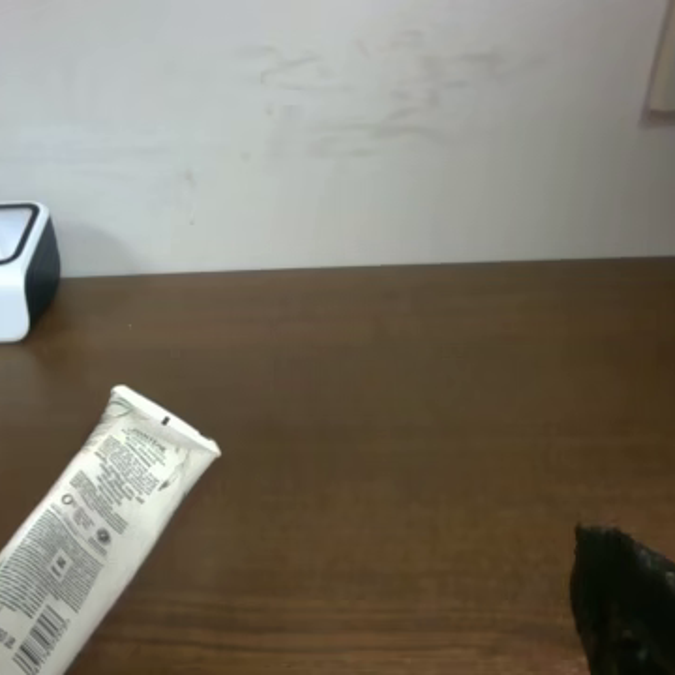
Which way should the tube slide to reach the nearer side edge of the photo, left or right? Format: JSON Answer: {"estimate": "left"}
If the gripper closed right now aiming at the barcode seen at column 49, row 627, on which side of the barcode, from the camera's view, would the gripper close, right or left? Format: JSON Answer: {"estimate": "right"}
